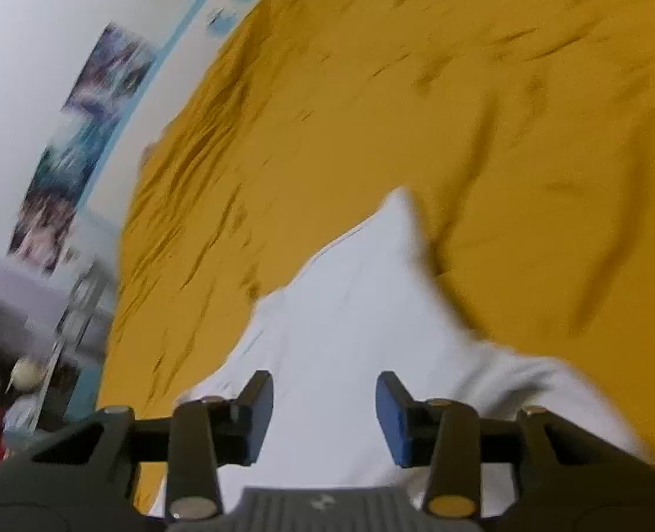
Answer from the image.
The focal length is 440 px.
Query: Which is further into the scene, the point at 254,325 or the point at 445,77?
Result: the point at 254,325
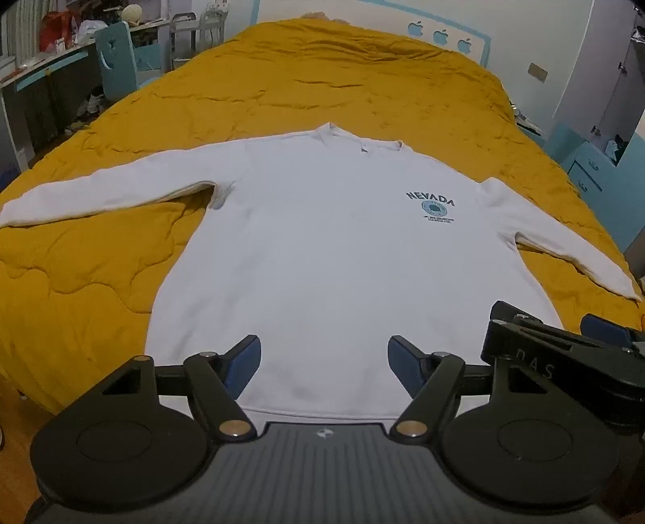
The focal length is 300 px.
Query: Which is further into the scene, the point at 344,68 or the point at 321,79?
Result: the point at 344,68
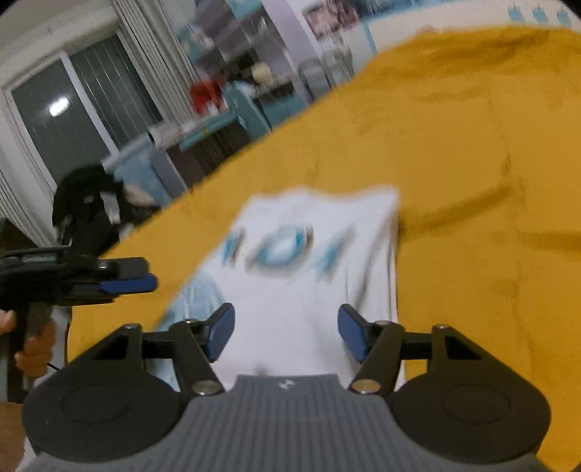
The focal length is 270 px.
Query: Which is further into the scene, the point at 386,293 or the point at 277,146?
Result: the point at 277,146
